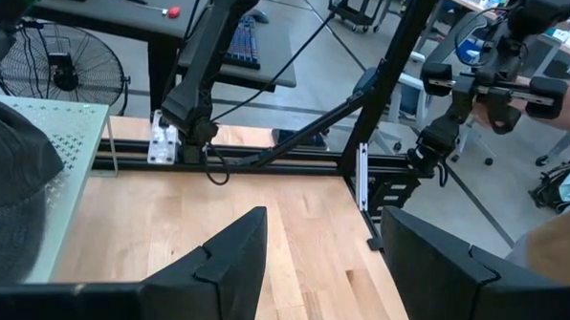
Note to self: check how much farther pixel [515, 215] is from the camera than pixel [253, 72].
Answer: 1.41 meters
Note to self: check how much farther pixel [337, 47] is from the camera than pixel [487, 209].
Answer: 2.22 meters
Note to self: check how much farther pixel [478, 21] is from the camera than pixel [447, 120].
Answer: 1.09 meters
the depth at pixel [112, 1]?
Answer: 0.90 meters
what's the real distance pixel [337, 47] to pixel [487, 209]
Answer: 3.12 meters
